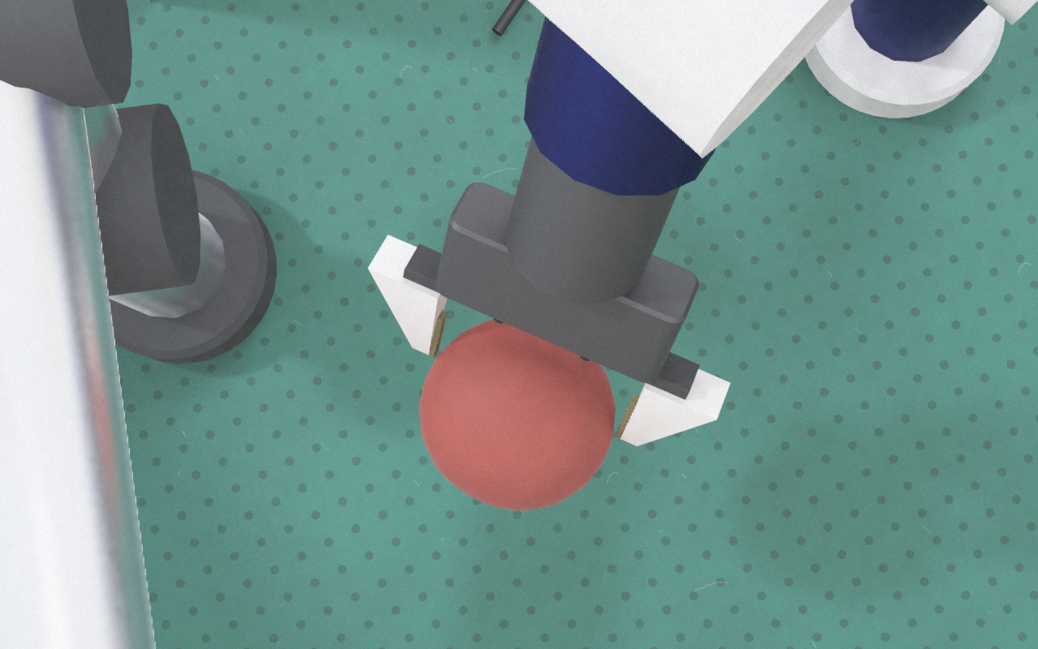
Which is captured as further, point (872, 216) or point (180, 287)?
point (872, 216)

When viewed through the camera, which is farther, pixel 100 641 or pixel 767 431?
pixel 767 431

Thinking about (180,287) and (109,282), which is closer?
(109,282)

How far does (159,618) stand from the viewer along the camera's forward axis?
2.447 ft

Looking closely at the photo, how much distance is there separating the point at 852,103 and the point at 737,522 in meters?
0.229

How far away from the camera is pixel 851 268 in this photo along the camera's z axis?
2.497 ft

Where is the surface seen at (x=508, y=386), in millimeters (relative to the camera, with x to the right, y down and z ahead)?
(-4, 23, 531)

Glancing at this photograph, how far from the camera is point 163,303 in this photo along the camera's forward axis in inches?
26.95

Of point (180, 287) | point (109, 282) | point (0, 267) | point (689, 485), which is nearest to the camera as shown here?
point (0, 267)

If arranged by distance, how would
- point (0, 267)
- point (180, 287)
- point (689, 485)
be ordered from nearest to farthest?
1. point (0, 267)
2. point (180, 287)
3. point (689, 485)

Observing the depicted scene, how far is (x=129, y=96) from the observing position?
776 mm

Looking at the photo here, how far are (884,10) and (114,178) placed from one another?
1.227ft

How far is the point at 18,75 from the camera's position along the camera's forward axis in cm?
48.3

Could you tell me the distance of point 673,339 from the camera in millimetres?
489

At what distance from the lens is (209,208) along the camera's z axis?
2.406 feet

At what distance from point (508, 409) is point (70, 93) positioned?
190 mm

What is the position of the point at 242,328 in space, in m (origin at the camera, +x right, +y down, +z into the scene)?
(-0.142, 0.002, 0.736)

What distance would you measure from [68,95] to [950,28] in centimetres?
41.1

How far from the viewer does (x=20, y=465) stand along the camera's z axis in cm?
50.0

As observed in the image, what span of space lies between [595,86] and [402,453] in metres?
0.396

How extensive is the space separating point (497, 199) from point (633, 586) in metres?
0.315

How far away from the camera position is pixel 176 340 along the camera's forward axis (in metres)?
0.726

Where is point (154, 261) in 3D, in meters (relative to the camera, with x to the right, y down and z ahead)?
(-0.143, -0.025, 0.562)
